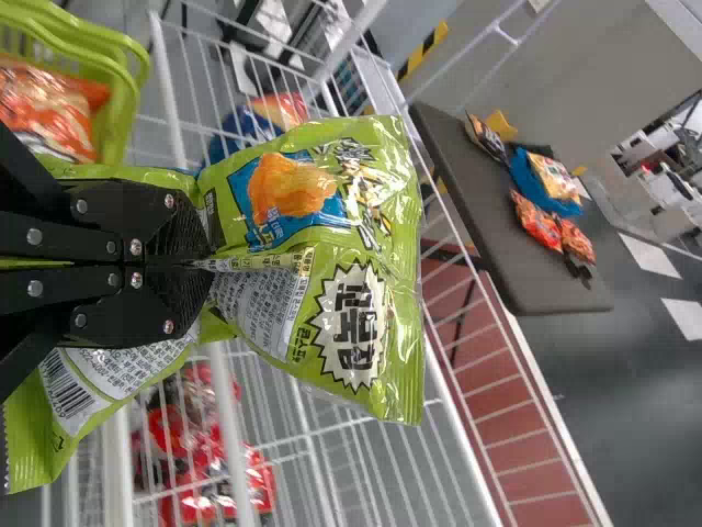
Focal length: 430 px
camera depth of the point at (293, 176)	18.6 cm
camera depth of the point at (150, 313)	14.3 cm
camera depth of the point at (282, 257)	16.4 cm
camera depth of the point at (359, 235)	17.8 cm
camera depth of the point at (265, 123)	58.4 cm
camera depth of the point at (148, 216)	13.9 cm
